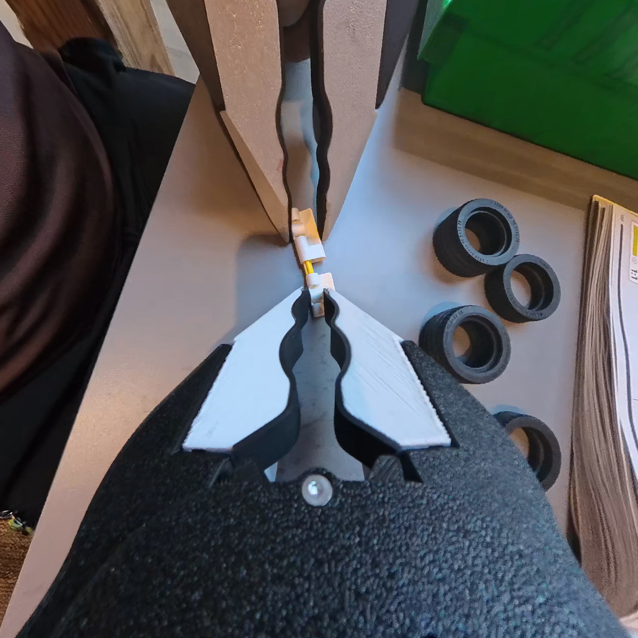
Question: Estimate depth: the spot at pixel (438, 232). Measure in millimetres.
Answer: 169

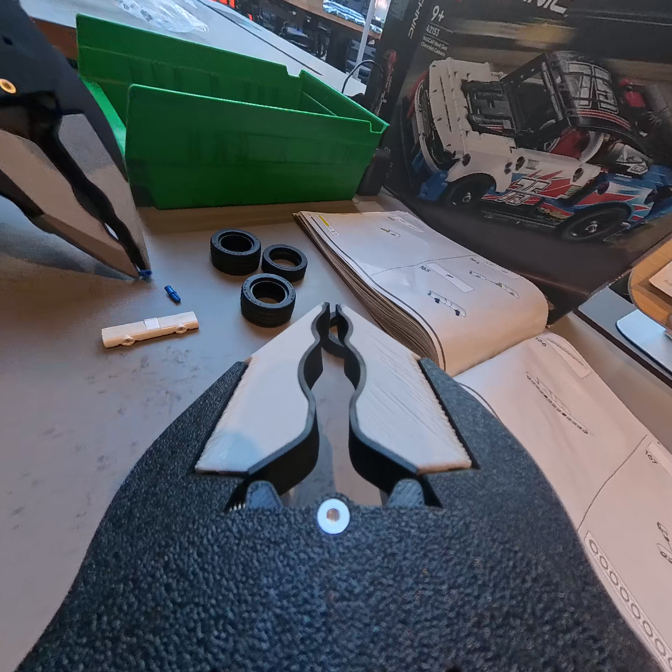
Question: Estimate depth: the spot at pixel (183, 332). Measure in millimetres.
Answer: 204

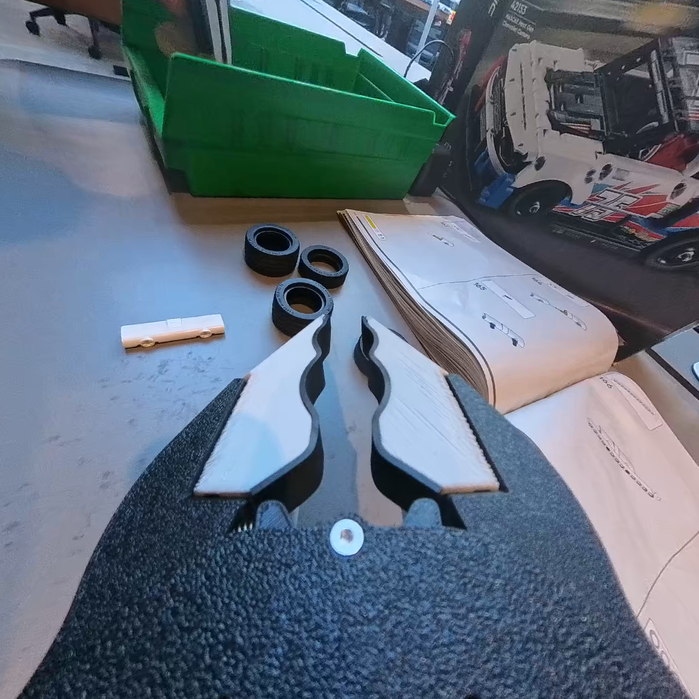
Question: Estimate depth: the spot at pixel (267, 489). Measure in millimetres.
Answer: 63

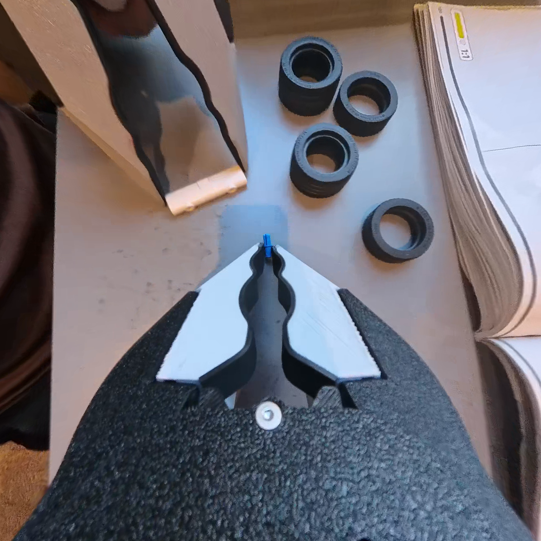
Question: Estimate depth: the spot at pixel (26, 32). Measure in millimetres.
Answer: 91

